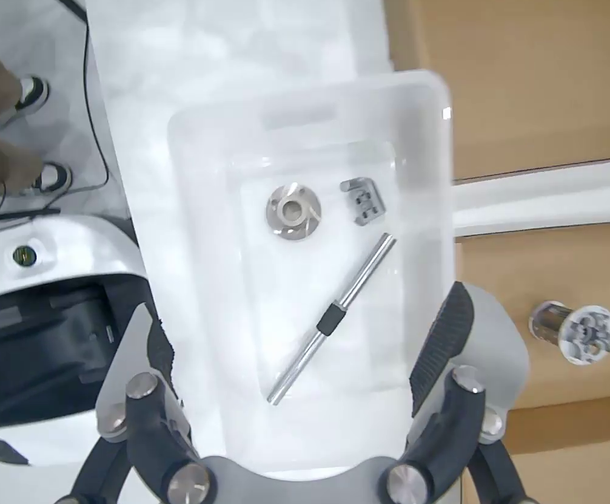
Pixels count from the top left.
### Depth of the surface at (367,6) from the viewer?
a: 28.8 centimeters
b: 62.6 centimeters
a

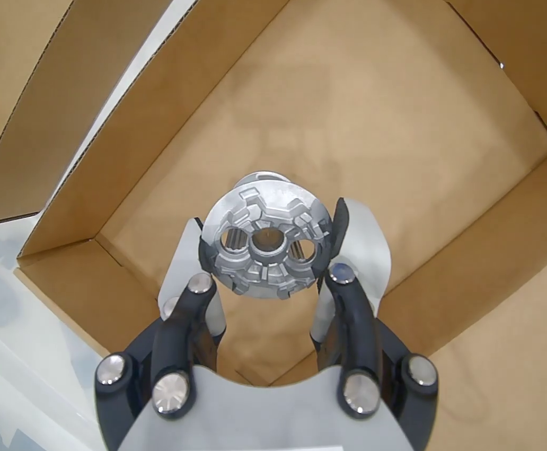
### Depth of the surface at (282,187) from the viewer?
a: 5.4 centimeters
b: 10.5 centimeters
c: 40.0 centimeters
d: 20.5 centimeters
b

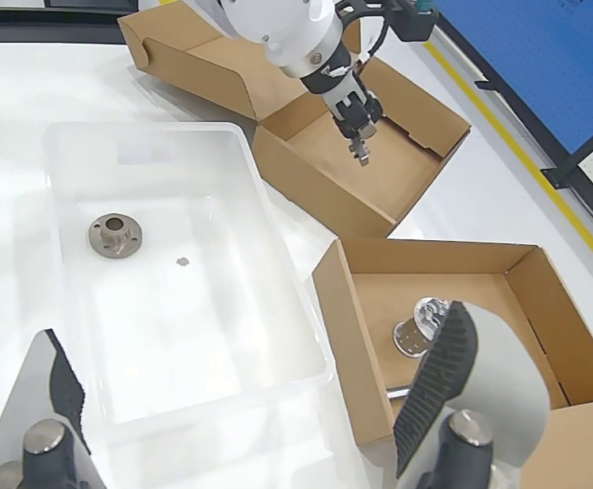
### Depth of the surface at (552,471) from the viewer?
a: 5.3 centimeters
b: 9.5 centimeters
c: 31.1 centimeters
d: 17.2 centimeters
c

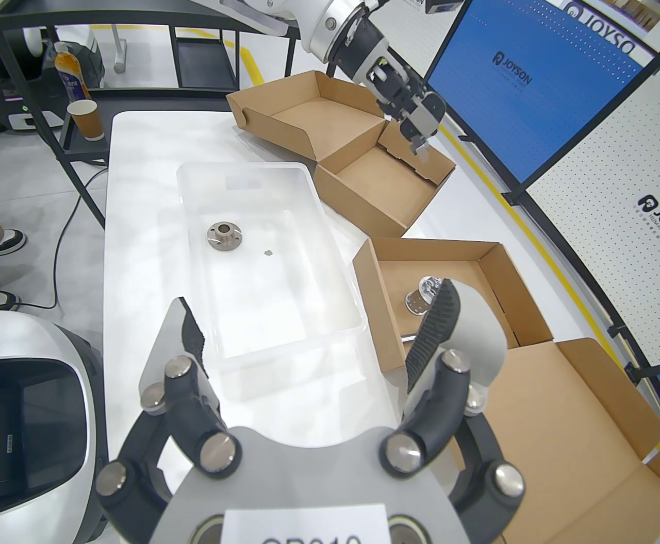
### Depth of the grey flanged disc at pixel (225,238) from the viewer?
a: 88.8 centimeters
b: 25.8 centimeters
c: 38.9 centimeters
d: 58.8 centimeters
c

